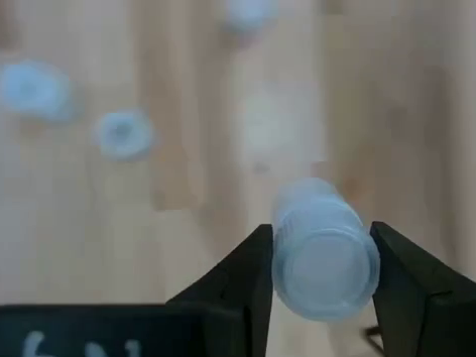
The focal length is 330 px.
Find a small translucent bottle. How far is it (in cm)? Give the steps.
Location: (326, 253)
Edge pixels: (274, 249), (376, 249)
Size in pixels = 376 - 274 = 102 px
Real size ≈ 2.8 cm
Depth = focal length × real size / size in pixels = 330 × 2.8 / 102 = 9.1 cm
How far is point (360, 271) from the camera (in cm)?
9.0
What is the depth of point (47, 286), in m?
0.276
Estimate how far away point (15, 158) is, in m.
0.265
